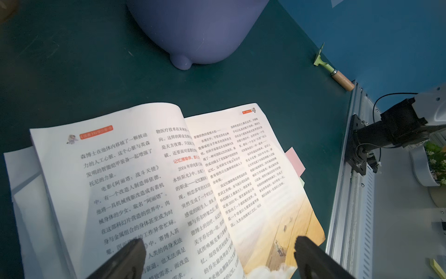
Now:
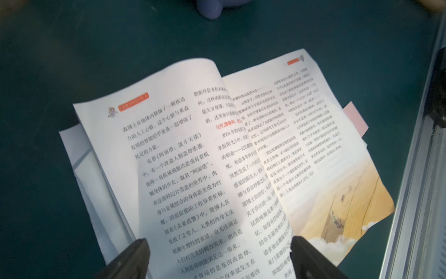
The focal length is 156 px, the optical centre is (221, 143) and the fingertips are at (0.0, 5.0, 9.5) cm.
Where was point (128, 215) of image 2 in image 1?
[71, 245]
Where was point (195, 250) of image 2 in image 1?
out of view
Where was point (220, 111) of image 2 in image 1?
[179, 147]
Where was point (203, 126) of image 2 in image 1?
[161, 160]
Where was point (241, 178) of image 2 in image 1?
[192, 208]
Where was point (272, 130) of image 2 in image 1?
[226, 166]
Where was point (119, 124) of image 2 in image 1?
[78, 152]
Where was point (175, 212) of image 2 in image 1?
[123, 241]
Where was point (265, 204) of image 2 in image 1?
[212, 232]
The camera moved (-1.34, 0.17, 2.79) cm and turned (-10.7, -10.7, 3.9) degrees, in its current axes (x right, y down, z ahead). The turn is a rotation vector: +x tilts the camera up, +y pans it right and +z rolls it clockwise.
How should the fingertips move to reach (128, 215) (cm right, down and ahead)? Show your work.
Match in image 1: (71, 245)
Lens distortion: small
Without the rotation = (71, 245) rotated by (10.7, 10.7, -3.9) degrees = (134, 204)
Parallax in y = 204 - 215 = -11 px
Pixels from centre = 204 - 143 = 61 px
Depth = (focal length × move down - pixels from centre × move ahead) / parallax = (156 × 0.17 - 61 × 2.79) / (-11) = (26.52 - 170.19) / (-11) = -143.67 / (-11) = 13.1 cm
Right of the camera ≈ -7.8 cm
Down from the camera ≈ 5.6 cm
Offset = (right, down, depth) - fingertips = (-7.8, 5.6, 13.1) - (0.0, 5.0, 9.5) = (-7.8, 0.6, 3.6) cm
Between the fingers? no
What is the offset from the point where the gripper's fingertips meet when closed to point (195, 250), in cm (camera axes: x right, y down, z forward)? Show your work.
Match in image 1: out of view, so can't triangulate
Depth ≈ 13.5 cm
Right of the camera ≈ -2.2 cm
Down from the camera ≈ 8.6 cm
Offset = (right, down, depth) - fingertips = (-2.2, 8.6, 13.5) - (0.0, 5.0, 9.5) = (-2.2, 3.6, 4.0) cm
Between the fingers? no
